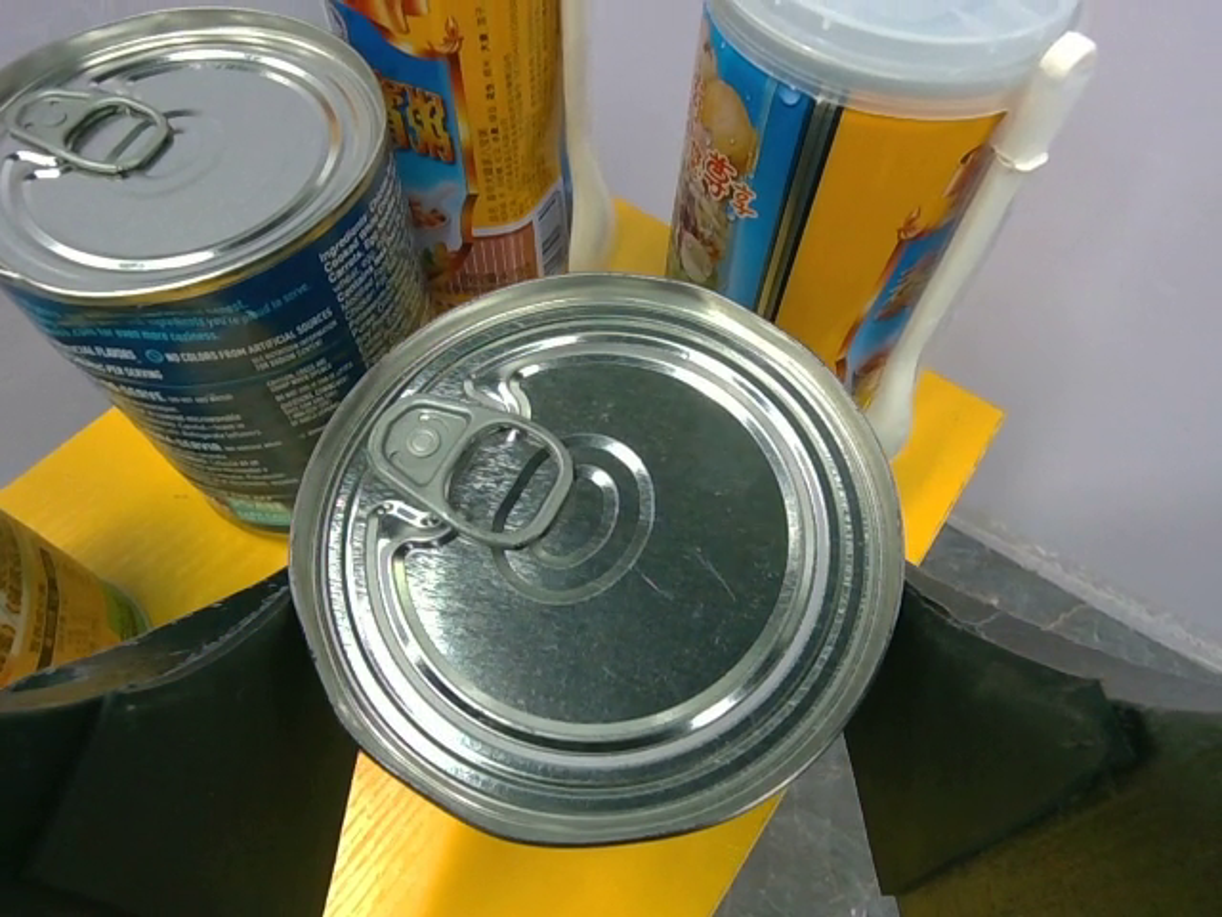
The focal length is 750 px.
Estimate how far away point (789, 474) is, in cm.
10.8
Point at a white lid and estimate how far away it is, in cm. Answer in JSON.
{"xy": [909, 48], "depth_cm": 11.6}
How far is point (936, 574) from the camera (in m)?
0.59
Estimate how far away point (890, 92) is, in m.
0.12
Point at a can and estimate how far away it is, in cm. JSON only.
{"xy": [205, 243], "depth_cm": 13.7}
